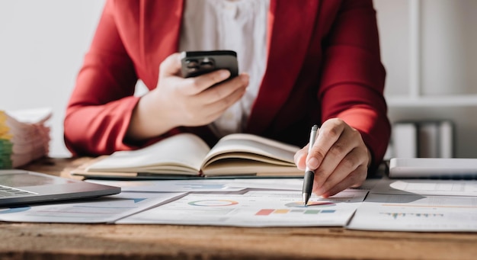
Q: the depth at the phone held in hand? Reply in plain English.
A: The camera is 1.37 m from the phone held in hand.
Q: What is the depth value of the open book? Reply in plain English.
A: Somewhere near 1.34 m.
Q: how far is it the open book near (200, 158) to the phone held in hand near (208, 62)
Reply in plain English.
A: That's roughly 0.14 m.
Q: Depth comparison between point (20, 164) and the graph printout near (254, 210): which is farther? Reply in plain English.
A: Point (20, 164) sits farther back.
Q: What is the depth value of the black pen near (308, 171)? Reply in plain English.
A: It's roughly 1.10 m from the lens.
Q: Estimate the distance between the camera and point (206, 100). Reply in plain English.
A: Maybe 1.41 m.
